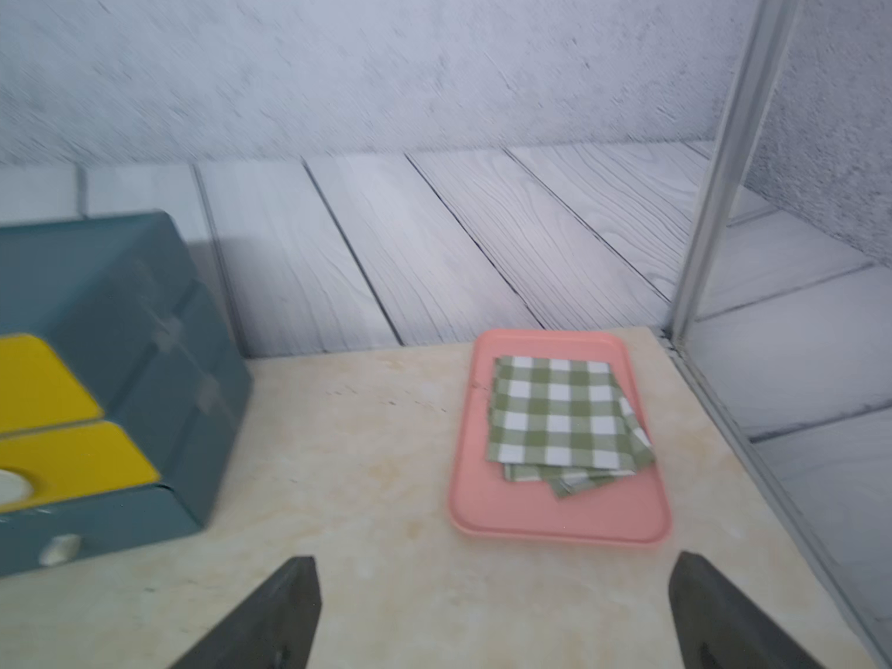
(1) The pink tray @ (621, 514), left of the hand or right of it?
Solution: It's right for the pink tray.
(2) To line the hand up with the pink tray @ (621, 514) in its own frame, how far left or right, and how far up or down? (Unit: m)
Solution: Move 0.113 metres to the right and 0.215 metres down.
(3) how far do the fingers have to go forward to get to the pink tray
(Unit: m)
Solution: About 0.202 metres.
